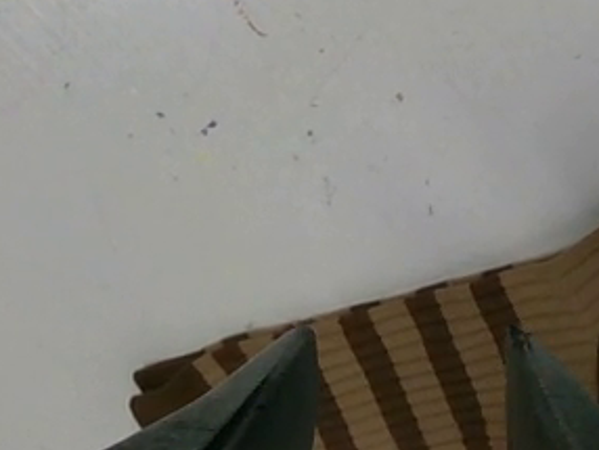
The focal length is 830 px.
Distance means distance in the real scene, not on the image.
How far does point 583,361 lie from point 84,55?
193mm

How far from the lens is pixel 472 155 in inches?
10.36

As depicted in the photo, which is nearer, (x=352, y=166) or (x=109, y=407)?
(x=352, y=166)

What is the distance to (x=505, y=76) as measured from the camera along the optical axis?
9.87 inches

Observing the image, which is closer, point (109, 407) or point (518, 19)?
point (518, 19)

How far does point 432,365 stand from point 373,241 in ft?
0.162

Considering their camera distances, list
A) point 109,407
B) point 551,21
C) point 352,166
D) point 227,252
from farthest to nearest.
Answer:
1. point 109,407
2. point 227,252
3. point 352,166
4. point 551,21

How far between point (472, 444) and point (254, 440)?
0.699 feet

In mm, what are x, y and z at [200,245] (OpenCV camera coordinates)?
(-34, 7, 296)

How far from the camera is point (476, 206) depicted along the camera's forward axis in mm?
270

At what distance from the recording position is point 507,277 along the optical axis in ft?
0.885

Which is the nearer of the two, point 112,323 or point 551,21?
point 551,21

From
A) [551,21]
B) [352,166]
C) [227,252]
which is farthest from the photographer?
[227,252]

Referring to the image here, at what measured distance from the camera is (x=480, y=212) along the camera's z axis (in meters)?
0.270

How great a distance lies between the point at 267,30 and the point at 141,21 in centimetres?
3.9

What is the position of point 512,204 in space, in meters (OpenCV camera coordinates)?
(0.070, -0.007, 0.267)

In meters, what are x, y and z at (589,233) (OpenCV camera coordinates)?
(0.096, 0.003, 0.265)

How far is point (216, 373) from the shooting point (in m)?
0.308

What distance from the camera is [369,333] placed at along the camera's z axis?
0.950 ft

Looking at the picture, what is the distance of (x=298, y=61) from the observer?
0.862 ft

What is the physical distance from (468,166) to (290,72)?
0.064 metres

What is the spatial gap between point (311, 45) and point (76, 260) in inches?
4.61

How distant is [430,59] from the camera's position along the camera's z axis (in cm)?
25.4
